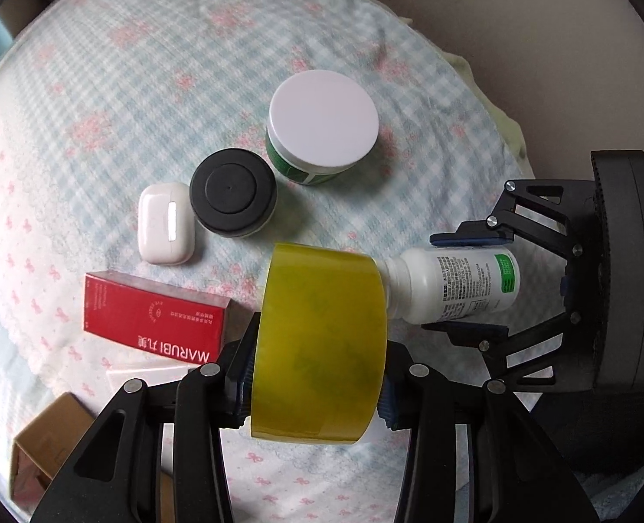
what depth is the red box at
Use centimetres. Answer 'unknown' if you can't see it. Answer: 14.3
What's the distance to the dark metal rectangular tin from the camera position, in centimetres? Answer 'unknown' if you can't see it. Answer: unknown
Give the pixel coordinates of a white-lidded green jar. Answer 'unknown' if you can't see it. Answer: (322, 126)
